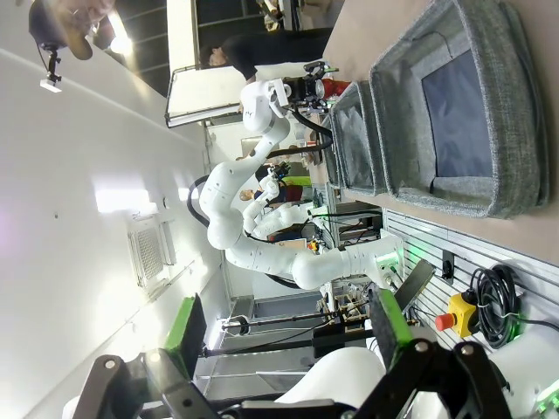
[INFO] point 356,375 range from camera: 0.36 m
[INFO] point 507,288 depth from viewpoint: 0.45 m
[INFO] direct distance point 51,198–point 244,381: 3.06 m
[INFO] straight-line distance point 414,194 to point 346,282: 2.24 m
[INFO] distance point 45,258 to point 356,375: 1.99 m
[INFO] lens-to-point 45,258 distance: 1.59 m
